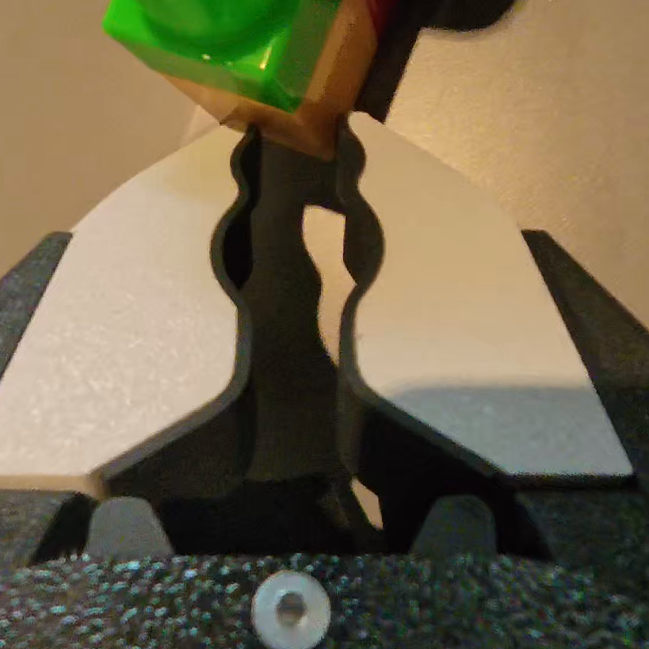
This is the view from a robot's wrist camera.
I'd like the distance from the camera to the orange block at pixel <320, 88>. Give it in millimeters.
112
How far off is pixel <299, 60> from whoever took this picture (millimeters)?
96
which one is more distant pixel <20, 52> or pixel <631, 100>
pixel <20, 52>
How far is pixel <128, 162> from where the picture was taken (millimeters)?
153
